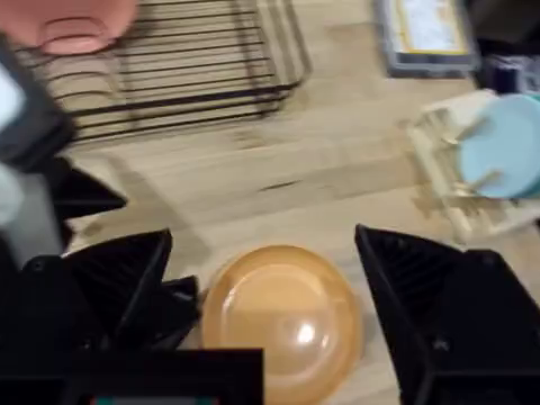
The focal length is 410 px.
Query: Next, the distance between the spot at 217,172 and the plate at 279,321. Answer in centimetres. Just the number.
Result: 20
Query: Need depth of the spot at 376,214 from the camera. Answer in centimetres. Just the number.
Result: 54
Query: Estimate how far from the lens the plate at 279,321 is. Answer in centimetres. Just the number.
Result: 47
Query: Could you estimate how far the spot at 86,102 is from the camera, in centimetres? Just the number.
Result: 52
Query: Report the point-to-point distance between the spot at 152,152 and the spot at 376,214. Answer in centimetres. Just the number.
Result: 30
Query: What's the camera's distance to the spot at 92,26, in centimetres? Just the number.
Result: 52
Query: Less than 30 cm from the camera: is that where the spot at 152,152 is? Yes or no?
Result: no
